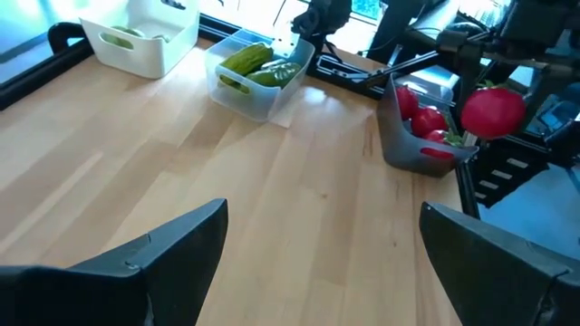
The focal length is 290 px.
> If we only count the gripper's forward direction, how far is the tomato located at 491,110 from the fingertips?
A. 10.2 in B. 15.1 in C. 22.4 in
A. 10.2 in
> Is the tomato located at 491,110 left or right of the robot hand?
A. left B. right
B. right
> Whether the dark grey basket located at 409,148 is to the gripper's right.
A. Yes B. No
A. Yes
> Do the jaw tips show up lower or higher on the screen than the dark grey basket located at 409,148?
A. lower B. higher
A. lower
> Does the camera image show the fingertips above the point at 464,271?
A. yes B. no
A. yes
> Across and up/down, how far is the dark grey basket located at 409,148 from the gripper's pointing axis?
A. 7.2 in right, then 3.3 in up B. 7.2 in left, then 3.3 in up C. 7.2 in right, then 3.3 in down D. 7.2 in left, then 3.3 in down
C. 7.2 in right, then 3.3 in down
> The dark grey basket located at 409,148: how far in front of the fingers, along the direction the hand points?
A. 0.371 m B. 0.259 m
A. 0.371 m
